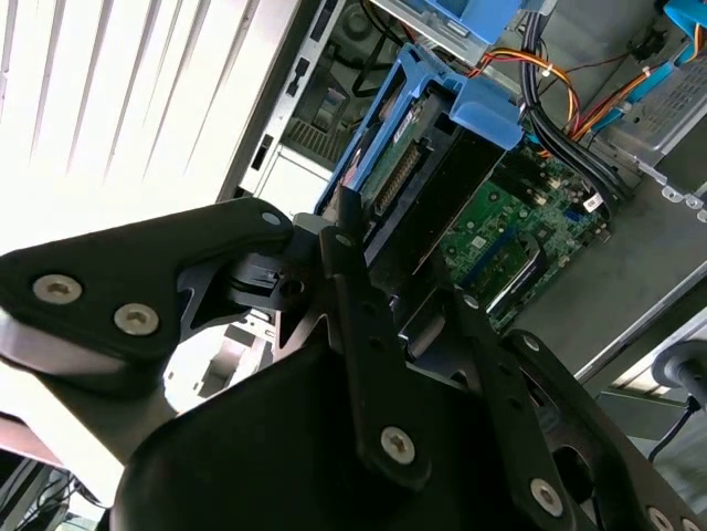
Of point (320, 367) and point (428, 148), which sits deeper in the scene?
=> point (428, 148)
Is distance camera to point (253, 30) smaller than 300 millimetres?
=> nope
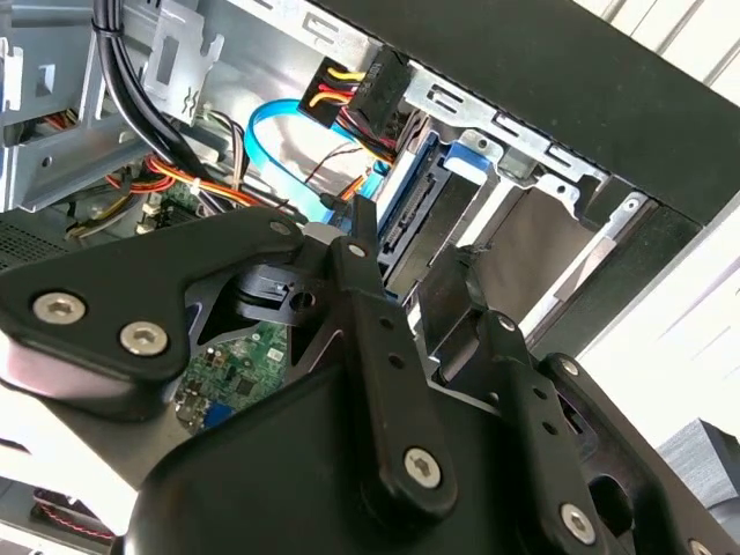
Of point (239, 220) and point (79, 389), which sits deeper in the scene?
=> point (239, 220)
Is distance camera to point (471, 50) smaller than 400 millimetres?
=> yep
